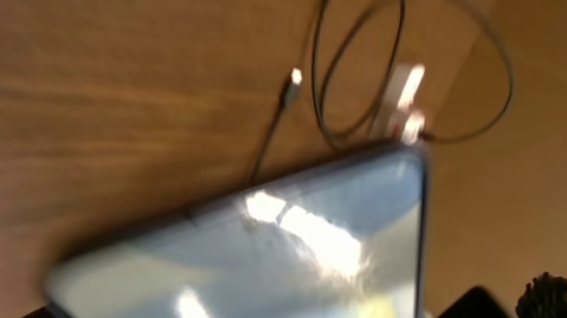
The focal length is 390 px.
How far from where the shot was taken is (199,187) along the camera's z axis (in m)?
0.32

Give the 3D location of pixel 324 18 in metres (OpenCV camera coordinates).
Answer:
(0.036, -0.122, 0.331)

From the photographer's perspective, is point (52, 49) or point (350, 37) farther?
point (350, 37)

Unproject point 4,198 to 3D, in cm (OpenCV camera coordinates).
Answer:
(-13.9, 2.0, 20.3)

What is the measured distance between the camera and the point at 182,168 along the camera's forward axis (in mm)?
291

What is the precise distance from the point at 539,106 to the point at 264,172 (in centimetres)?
63.9

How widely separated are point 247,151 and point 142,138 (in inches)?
4.37

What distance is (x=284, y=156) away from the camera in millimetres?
399

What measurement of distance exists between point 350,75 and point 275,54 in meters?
0.14

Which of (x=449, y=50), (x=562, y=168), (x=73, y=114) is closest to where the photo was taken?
(x=73, y=114)

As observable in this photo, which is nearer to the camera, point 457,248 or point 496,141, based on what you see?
point 496,141

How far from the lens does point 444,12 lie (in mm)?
545

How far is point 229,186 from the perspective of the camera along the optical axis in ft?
1.15

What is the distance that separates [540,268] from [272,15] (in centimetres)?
78.1

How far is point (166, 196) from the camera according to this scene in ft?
0.96

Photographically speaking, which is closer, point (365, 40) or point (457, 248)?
point (365, 40)

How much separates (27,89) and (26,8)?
3.6cm

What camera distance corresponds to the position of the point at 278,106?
34.5cm

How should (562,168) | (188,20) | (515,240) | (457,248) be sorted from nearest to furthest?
(188,20)
(562,168)
(515,240)
(457,248)

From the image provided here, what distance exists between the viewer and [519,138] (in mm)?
748

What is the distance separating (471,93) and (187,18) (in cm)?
73.3

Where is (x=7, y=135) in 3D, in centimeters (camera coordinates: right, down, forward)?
(-12.8, -1.1, 18.9)

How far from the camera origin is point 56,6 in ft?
0.58
